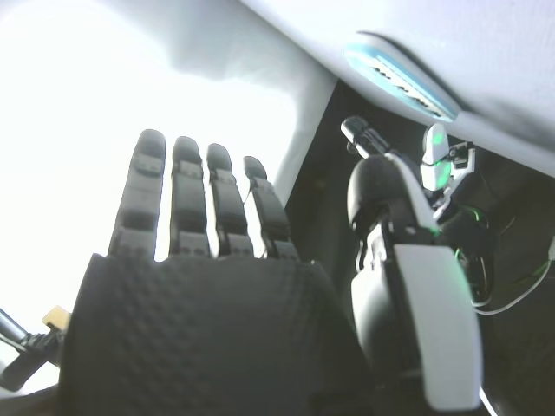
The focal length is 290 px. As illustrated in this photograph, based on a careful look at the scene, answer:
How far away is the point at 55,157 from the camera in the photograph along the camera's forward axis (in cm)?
43.9

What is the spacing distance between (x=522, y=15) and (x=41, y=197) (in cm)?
60.1

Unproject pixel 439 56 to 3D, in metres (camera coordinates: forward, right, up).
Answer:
(0.262, 0.142, 0.160)

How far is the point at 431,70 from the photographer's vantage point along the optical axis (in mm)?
304

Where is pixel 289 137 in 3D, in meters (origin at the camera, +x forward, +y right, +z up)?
(0.639, 0.006, 0.202)

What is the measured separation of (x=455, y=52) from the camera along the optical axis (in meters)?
0.238

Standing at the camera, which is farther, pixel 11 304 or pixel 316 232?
pixel 316 232

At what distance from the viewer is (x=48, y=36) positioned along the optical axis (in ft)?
1.290

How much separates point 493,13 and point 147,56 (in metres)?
0.480

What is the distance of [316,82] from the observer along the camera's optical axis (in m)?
0.628

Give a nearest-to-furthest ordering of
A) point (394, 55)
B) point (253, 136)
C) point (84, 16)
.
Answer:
point (394, 55)
point (84, 16)
point (253, 136)

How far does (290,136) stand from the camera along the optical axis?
25.29 inches

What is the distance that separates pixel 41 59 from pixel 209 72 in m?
0.246

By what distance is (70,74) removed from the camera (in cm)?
41.9

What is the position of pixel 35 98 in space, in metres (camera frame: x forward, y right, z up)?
(0.407, -0.368, 0.191)

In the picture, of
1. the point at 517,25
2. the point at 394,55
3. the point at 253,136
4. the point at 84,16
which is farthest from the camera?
the point at 253,136

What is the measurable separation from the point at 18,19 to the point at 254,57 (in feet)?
1.150

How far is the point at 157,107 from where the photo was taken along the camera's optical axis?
19.35 inches

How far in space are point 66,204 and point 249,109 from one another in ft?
1.193

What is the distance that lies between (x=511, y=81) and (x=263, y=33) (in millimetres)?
441

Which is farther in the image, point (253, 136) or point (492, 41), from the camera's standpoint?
point (253, 136)

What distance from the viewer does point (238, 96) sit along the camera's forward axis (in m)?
0.554

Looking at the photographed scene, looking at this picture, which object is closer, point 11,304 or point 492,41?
point 492,41
